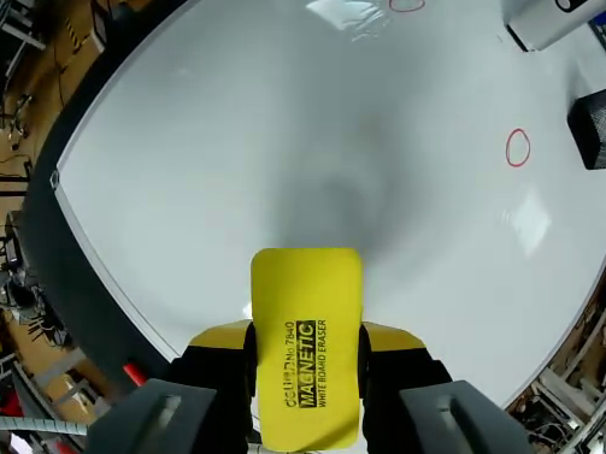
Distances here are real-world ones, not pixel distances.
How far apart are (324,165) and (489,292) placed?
0.175 meters

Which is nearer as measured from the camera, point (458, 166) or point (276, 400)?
point (276, 400)

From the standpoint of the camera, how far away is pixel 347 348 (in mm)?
93

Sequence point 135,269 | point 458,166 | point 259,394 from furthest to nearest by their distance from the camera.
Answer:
1. point 135,269
2. point 458,166
3. point 259,394

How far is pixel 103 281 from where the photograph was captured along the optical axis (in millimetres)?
185

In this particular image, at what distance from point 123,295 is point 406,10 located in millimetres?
363

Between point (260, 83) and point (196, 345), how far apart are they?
169mm

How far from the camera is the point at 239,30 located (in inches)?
6.22

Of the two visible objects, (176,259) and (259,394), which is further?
(176,259)

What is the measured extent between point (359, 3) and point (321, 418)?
11.19 inches

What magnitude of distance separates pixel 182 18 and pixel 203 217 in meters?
0.193

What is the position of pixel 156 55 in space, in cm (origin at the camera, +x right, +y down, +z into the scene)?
(-13.5, -15.3, 16.3)

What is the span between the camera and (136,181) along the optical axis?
0.571 ft

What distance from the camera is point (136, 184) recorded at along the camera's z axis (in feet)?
0.572

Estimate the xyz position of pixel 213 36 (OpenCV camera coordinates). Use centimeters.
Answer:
(-7.6, -15.8, 15.9)

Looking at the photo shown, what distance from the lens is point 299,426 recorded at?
0.284ft

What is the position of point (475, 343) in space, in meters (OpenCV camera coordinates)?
(0.156, 0.109, 0.174)

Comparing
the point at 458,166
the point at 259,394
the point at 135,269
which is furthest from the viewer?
the point at 135,269

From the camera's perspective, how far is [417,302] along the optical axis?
0.173 m

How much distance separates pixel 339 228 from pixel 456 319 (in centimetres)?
12.8

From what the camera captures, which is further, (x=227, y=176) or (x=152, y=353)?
(x=152, y=353)

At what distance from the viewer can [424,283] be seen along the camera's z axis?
0.171 meters

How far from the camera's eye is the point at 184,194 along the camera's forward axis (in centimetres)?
17.3
